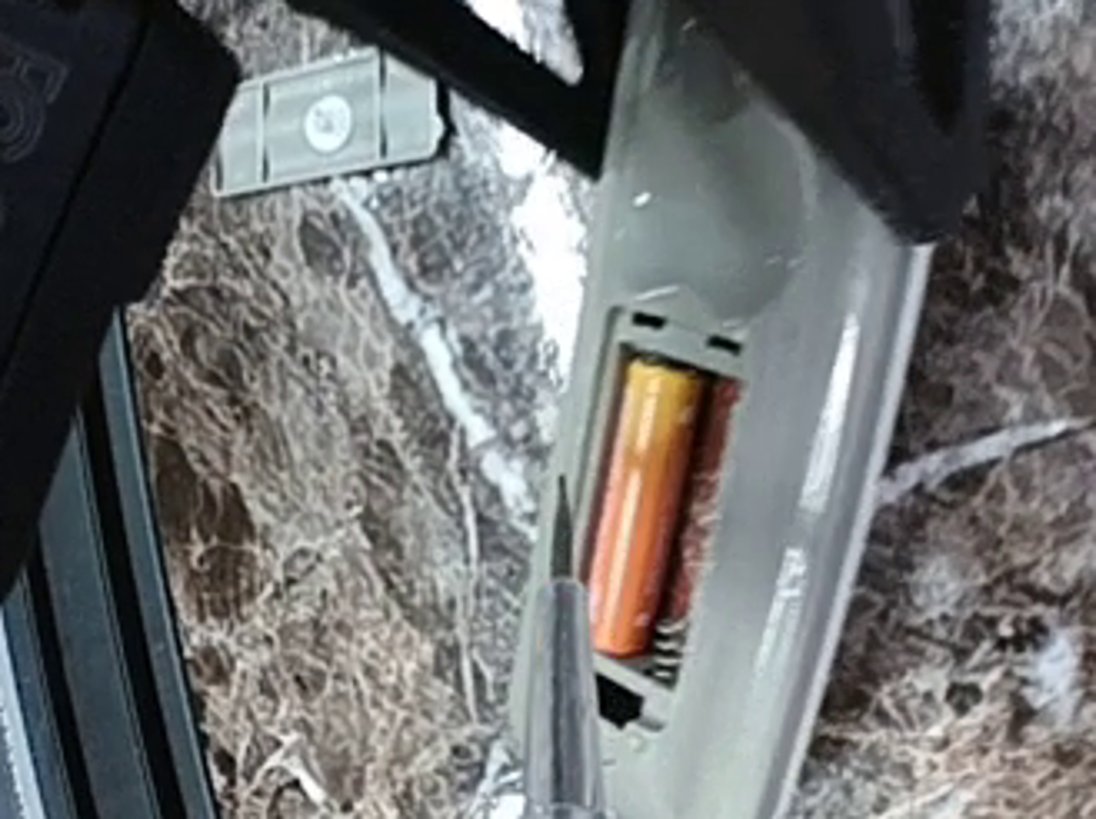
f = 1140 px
How wide do my fingers need to spread to hold the orange battery at (661, 394)? (Unit: cm) Digits only. 1
What's the depth to the orange battery at (661, 394)? (Unit: cm) Digits only. 15
